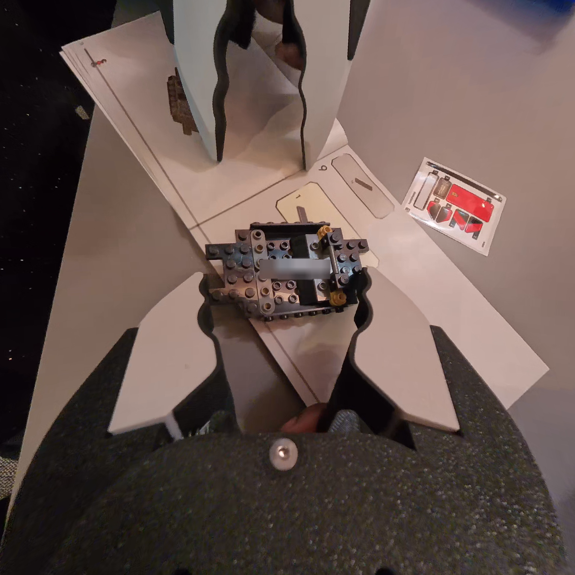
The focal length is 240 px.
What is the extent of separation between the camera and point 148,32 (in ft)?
0.625

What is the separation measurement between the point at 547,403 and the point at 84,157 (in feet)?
1.072

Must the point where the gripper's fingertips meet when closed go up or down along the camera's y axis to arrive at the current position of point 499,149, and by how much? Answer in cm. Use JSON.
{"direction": "up", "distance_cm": 9.7}

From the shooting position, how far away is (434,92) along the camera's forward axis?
0.197 meters

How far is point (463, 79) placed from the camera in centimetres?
20.4

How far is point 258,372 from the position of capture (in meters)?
0.133

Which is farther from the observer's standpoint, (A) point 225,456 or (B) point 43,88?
(B) point 43,88

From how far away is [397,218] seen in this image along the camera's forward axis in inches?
6.48

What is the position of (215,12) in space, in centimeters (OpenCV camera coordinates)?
(-3.4, -13.2, 11.6)

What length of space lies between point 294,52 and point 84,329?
211 mm

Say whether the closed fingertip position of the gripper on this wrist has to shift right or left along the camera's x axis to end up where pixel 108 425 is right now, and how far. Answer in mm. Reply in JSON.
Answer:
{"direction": "left", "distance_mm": 42}

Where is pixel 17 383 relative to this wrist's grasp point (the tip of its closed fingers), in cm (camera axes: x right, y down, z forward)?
(-19.1, 7.8, 2.7)

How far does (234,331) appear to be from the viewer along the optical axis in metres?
0.137

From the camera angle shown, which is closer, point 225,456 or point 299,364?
point 225,456

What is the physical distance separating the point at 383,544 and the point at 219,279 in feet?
0.421

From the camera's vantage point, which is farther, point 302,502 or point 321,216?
point 321,216

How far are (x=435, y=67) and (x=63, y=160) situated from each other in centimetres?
29.5

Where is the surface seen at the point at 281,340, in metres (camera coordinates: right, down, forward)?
(-0.003, 0.030, 0.138)

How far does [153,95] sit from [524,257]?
0.936 ft

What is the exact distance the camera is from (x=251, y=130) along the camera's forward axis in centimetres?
17.4

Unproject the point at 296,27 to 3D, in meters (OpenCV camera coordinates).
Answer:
(0.004, -0.126, 0.116)

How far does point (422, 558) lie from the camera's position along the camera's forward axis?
0.123ft

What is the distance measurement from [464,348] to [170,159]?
223 millimetres

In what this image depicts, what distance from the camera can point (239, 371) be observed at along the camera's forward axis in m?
0.132

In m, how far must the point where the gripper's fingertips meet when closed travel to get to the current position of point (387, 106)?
0.162

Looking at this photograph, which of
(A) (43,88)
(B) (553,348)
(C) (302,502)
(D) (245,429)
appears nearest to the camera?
(C) (302,502)

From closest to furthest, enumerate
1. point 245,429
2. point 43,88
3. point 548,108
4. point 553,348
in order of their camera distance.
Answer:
point 245,429, point 553,348, point 43,88, point 548,108
